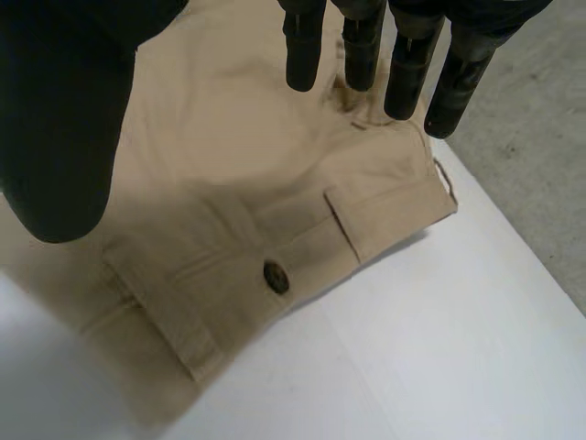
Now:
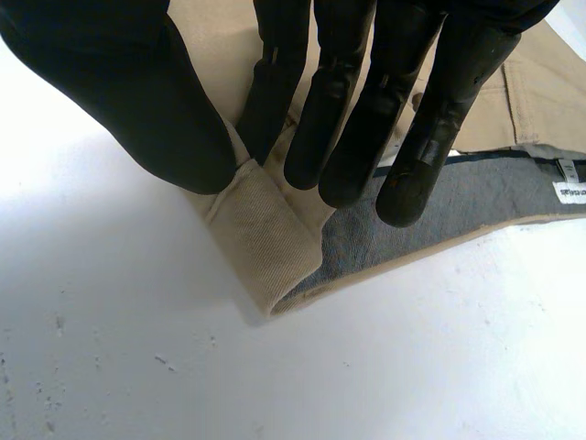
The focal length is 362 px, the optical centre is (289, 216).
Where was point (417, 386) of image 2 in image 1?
out of view
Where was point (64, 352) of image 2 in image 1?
out of view
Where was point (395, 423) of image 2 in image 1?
out of view
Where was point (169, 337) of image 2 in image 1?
out of view
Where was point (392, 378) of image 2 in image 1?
out of view
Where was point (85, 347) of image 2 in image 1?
out of view
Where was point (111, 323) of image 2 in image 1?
out of view
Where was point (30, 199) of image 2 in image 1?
out of view
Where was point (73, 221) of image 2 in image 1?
out of view
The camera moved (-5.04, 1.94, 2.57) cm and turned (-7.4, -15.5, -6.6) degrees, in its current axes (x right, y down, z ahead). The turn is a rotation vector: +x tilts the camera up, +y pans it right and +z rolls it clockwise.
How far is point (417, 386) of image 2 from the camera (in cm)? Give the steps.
In image 1: out of view, so can't triangulate
Estimated depth ≈ 14.4 cm
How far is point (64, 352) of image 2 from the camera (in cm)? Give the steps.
In image 1: out of view, so can't triangulate
Estimated depth ≈ 10.0 cm
